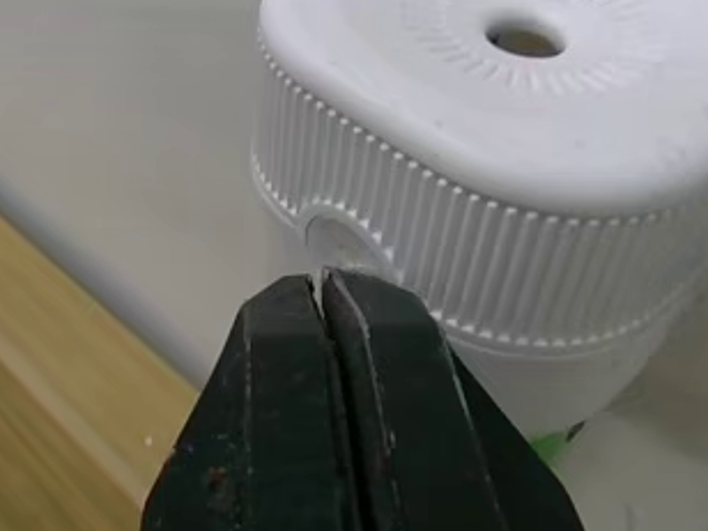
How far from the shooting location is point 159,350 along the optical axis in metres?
0.45

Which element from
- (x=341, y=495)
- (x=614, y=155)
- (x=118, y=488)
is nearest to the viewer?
(x=341, y=495)

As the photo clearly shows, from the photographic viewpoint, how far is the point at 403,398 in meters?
0.07

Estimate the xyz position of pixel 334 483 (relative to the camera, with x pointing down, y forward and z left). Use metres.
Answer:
(0.015, 0.065, 0.002)

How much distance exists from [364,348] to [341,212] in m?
0.03

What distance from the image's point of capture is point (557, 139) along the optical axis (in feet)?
0.30

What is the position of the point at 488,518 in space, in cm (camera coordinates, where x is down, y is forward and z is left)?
(1.7, 6.4, -0.9)

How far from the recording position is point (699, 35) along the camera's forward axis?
4.37 inches

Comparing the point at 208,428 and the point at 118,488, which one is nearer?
the point at 208,428

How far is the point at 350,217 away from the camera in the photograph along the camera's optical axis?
101 millimetres

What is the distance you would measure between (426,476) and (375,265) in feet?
0.13

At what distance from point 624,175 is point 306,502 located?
4.7cm

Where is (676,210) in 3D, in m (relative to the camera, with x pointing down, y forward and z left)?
(-0.006, 0.092, -0.031)

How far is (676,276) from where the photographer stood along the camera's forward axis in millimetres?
102

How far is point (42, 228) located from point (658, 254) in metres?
0.45

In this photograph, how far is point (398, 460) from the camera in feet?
0.22

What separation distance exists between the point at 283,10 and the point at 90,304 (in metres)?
0.34

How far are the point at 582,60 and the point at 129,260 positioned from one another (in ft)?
1.17

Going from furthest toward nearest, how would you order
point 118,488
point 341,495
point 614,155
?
point 118,488 → point 614,155 → point 341,495

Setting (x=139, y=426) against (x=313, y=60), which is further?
(x=139, y=426)

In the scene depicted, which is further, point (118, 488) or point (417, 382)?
point (118, 488)

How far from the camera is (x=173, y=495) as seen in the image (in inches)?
2.58

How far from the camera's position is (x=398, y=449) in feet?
0.22
